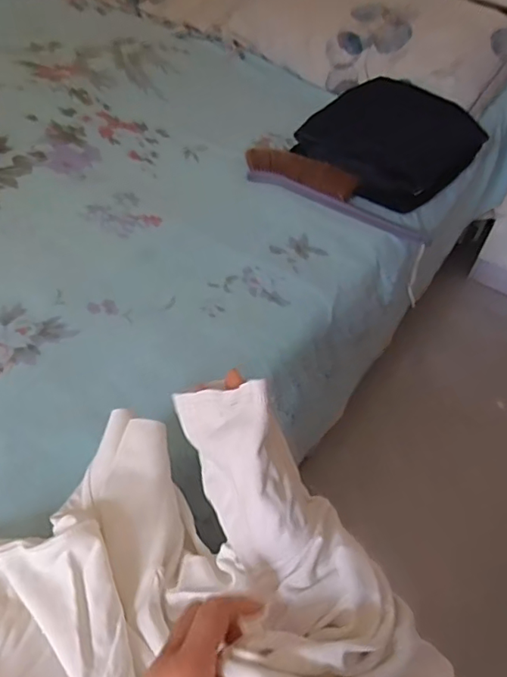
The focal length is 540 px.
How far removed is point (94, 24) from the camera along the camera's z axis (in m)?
1.367

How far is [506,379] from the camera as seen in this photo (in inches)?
58.49

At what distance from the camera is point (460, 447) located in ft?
4.366

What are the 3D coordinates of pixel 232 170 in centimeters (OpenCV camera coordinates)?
(-3.8, -30.8, 98.9)

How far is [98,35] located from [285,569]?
1383mm

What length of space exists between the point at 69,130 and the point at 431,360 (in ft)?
3.462

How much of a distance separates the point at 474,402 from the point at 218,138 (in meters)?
0.960

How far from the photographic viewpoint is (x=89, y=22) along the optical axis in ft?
4.483

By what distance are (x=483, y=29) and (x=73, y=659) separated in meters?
1.305

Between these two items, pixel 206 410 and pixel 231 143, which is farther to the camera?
pixel 231 143

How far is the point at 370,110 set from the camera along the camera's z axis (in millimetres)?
982

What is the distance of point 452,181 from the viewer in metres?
1.034

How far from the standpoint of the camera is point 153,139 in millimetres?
1045

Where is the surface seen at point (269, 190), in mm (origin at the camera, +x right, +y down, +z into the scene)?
(27, -257, 937)

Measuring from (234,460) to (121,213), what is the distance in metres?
0.588

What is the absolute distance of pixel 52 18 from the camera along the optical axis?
1360 mm

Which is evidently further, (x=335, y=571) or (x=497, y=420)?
(x=497, y=420)

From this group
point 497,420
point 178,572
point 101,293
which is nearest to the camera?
point 178,572

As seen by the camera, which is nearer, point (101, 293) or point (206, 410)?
point (206, 410)

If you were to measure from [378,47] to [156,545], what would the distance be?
3.692 ft

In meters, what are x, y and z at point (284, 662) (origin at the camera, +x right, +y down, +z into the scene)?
(0.018, 0.188, 0.314)

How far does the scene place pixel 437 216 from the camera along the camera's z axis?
1.008 m

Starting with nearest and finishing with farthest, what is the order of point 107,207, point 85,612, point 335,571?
point 335,571
point 85,612
point 107,207
